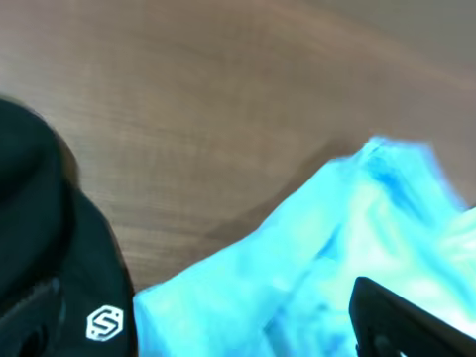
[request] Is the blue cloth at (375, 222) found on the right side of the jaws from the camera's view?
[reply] Yes
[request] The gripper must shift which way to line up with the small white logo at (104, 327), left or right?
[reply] left
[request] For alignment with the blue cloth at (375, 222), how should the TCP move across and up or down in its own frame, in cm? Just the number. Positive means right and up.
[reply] (12.8, -6.7)
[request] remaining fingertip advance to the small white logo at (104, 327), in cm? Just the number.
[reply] 4.4
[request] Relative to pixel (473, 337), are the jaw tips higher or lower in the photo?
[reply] Higher
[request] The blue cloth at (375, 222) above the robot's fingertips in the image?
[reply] Yes
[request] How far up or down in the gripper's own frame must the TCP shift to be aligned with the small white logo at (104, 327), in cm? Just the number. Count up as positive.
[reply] -6.9
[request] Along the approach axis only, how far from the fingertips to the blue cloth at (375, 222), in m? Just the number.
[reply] 0.138
